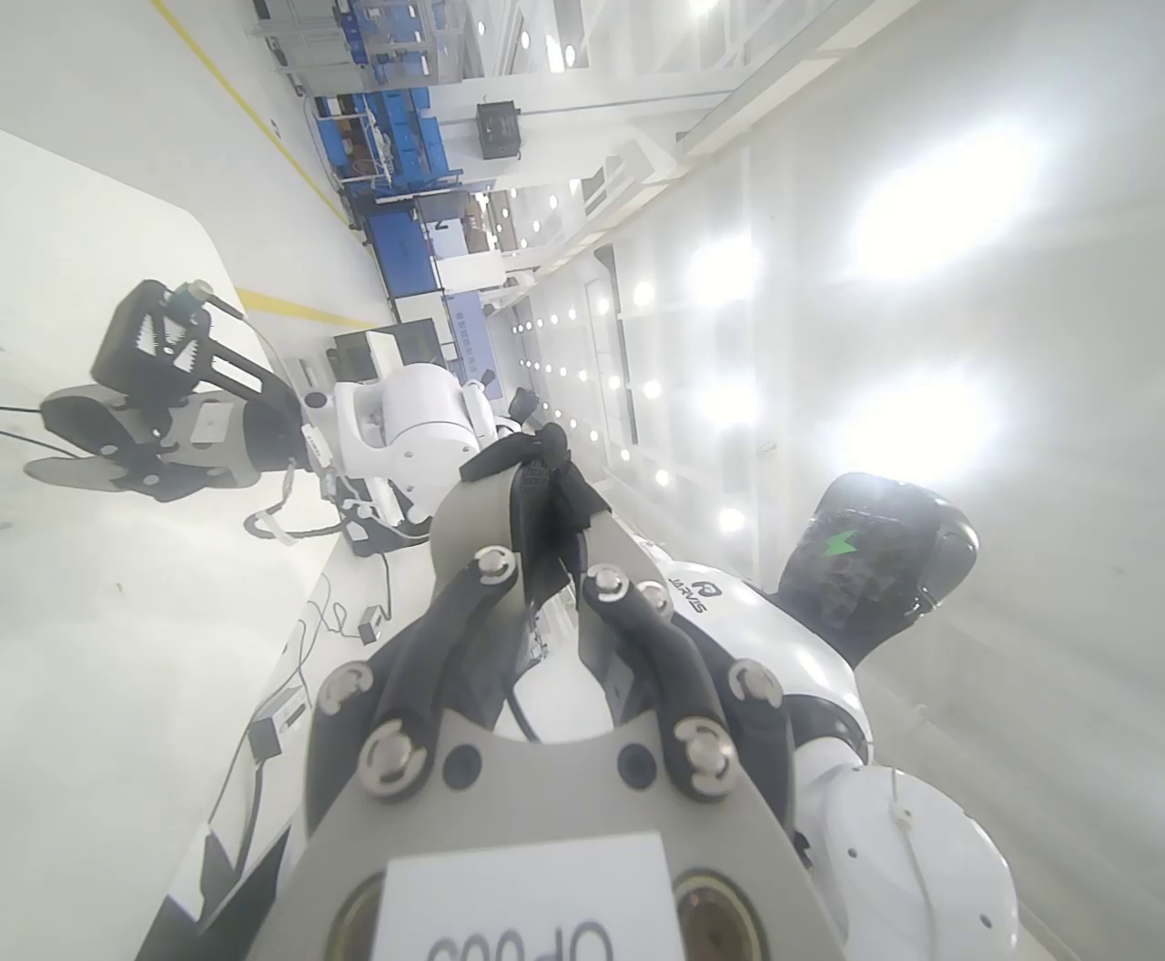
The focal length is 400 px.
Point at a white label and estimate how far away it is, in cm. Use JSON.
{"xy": [536, 895], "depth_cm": 5.0}
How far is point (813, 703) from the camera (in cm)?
41.6
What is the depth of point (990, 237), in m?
2.692
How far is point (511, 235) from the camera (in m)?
6.663
